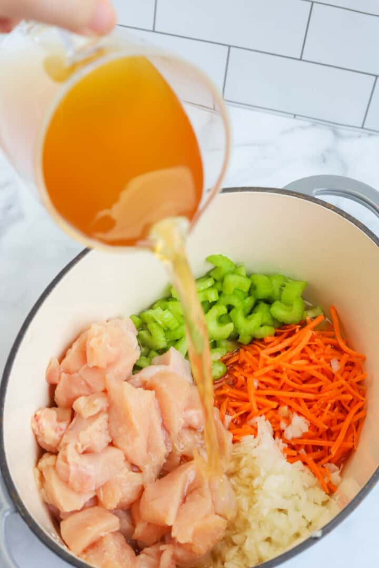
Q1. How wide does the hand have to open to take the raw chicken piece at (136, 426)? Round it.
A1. about 4 cm

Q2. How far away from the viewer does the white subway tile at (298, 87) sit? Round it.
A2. about 93 cm

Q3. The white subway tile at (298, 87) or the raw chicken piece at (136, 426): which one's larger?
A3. the white subway tile

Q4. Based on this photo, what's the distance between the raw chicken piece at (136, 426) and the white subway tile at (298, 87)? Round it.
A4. about 39 cm

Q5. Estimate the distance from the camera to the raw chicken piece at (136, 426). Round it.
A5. about 71 cm

